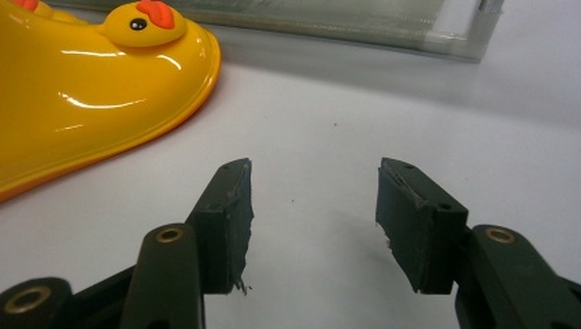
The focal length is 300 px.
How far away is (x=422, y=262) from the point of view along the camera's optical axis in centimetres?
7.3

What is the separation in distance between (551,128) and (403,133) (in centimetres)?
6.6

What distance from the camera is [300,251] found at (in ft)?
0.417

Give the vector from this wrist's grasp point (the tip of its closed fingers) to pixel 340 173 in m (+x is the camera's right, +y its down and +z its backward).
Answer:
(0.016, -0.002, -0.033)

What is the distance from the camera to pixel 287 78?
192mm

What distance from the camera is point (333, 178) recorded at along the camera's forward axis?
14.4 cm

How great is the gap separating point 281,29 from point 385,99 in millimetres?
102

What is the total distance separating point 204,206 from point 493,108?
0.153 m

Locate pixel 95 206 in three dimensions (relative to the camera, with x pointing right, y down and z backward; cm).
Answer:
(-10.6, 2.3, -16.1)

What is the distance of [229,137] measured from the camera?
0.564 feet

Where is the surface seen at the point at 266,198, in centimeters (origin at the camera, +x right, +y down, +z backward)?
(-1.1, 1.6, -14.5)

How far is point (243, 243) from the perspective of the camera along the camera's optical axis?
0.278 feet

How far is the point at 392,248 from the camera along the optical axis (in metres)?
0.090

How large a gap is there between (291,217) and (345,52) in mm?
120

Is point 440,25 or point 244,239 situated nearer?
point 244,239

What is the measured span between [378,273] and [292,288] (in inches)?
1.37

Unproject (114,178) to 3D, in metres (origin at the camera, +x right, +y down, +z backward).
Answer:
(-0.100, 0.008, -0.169)

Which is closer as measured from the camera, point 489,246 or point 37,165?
point 489,246

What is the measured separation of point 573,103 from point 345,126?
11.0cm

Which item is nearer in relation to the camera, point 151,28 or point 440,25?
point 151,28

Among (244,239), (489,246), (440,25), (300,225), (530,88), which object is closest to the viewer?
(489,246)

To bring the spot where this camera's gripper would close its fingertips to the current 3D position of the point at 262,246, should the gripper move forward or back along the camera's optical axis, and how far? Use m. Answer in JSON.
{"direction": "forward", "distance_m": 0.019}

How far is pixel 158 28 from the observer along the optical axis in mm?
162

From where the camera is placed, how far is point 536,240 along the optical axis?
0.114 m

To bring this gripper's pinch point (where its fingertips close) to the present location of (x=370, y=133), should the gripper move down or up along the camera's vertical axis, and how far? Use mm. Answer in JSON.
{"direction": "up", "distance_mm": 23}

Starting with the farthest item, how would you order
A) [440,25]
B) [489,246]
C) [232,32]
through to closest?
[232,32] > [440,25] > [489,246]

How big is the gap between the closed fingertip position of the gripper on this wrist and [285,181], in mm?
38
